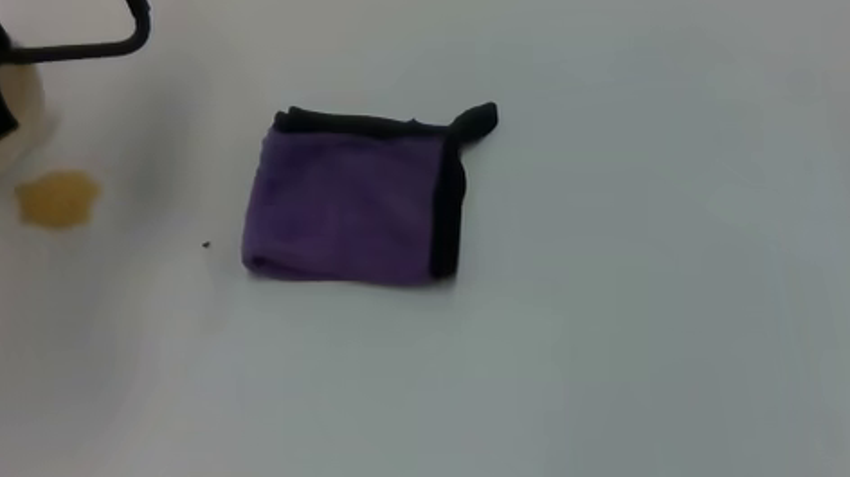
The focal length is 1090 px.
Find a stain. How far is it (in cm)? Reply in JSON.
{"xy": [58, 200], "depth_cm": 59.7}
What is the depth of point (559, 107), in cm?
63.9
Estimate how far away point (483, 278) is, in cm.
57.6
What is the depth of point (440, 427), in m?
0.530
